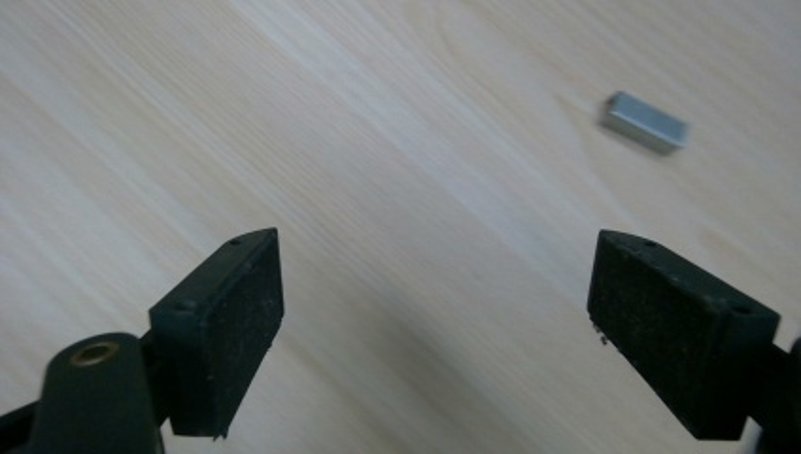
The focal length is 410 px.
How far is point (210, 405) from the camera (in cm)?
6.5
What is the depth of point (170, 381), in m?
0.063
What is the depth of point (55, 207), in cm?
14.5
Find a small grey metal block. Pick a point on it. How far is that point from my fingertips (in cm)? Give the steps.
Where the fingertips would meet: at (432, 250), depth ≈ 11.2 cm
Small grey metal block: at (645, 123), depth ≈ 17.4 cm
Ahead = object depth - fingertip depth = 17.4 - 11.2 = 6.2 cm
Right of the fingertips ≈ 9.6 cm
Down from the fingertips ≈ -5.0 cm
Straight-line distance = √(ahead² + right² + down²) = √(6.2² + 9.6² + (-5.0)²) = 12.5 cm
